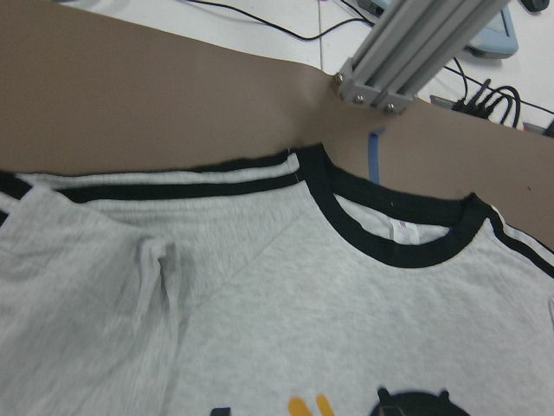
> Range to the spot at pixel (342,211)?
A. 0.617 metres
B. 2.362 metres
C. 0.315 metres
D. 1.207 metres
C.
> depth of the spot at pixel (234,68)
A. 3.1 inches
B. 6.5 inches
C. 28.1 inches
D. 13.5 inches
D.
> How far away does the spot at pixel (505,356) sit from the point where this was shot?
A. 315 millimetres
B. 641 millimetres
A.
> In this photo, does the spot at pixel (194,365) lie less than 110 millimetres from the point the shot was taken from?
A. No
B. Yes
A.
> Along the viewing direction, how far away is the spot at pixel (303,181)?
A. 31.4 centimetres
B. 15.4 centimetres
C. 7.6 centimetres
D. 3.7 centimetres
A.
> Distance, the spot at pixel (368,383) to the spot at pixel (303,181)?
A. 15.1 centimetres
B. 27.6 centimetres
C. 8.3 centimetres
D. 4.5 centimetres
A.
